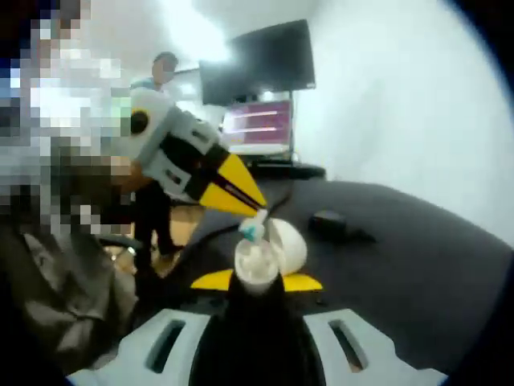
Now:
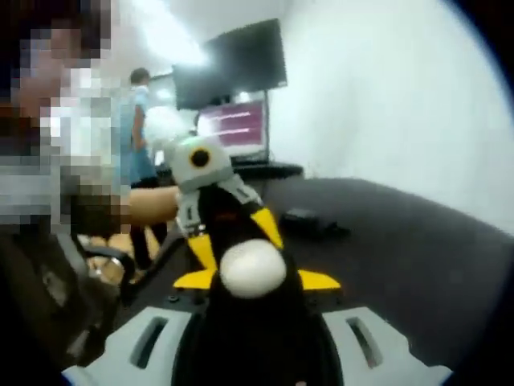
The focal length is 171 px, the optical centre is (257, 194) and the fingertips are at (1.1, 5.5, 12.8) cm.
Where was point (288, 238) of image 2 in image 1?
[316, 241]
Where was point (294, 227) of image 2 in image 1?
[321, 230]
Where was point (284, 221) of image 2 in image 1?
[313, 224]
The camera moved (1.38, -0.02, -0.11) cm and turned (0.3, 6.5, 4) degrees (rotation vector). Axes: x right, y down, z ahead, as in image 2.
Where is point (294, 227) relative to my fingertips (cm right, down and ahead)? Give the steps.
Match in image 1: (321, 230)
Lens distortion: small
Without the rotation = (321, 230) rotated by (-0.3, -6.5, -4) degrees = (302, 226)
Disparity in x = 302 − 294 = 8 px, too small to triangulate
Depth by eye ≈ 23.0 cm
Right of the camera ≈ 5.1 cm
Down from the camera ≈ 4.6 cm
From the fingertips = (right, down, depth) − fingertips = (5.1, 4.6, 23.0) − (1.1, 5.5, 12.8) = (4.0, -0.9, 10.2) cm
Between the fingers? no
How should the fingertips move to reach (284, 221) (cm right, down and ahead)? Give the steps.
Match in image 1: (313, 224)
Lens distortion: small
Without the rotation = (313, 224) rotated by (-0.3, -6.5, -4) degrees = (294, 221)
Disparity in x = 294 − 284 = 10 px
Pixels from centre = 294 − 257 = 37 px
Depth = (focal length × move right − pixels from centre × move ahead) / disparity = (171 × 1.38 − 37 × (-0.11)) / 10 = (235.98 − (-4.07)) / 10 = 240.05 / 10 = 24.0 cm
Right of the camera ≈ 3.9 cm
Down from the camera ≈ 3.9 cm
From the fingertips = (right, down, depth) − fingertips = (3.9, 3.9, 24.0) − (1.1, 5.5, 12.8) = (2.8, -1.6, 11.2) cm
Between the fingers? no
